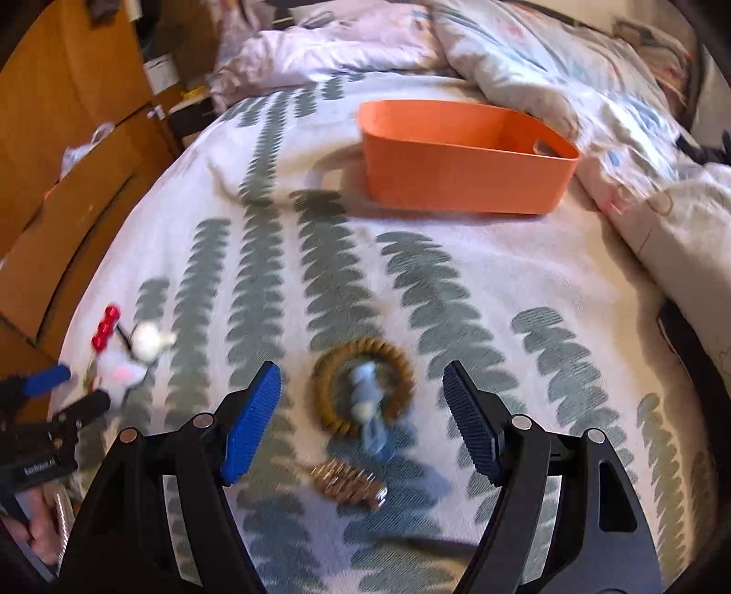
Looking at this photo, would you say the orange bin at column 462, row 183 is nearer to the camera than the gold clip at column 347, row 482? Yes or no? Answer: no
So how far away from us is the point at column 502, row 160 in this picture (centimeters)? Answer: Its depth is about 17.2 cm.
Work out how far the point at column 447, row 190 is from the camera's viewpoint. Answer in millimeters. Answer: The camera is 206 mm from the point at column 447, row 190.
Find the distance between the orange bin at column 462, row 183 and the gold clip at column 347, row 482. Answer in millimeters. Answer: The distance is about 213 mm.
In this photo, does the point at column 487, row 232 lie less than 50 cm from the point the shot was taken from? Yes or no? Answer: yes
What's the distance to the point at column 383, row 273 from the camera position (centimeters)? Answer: It's roughly 19.9 cm from the lens.
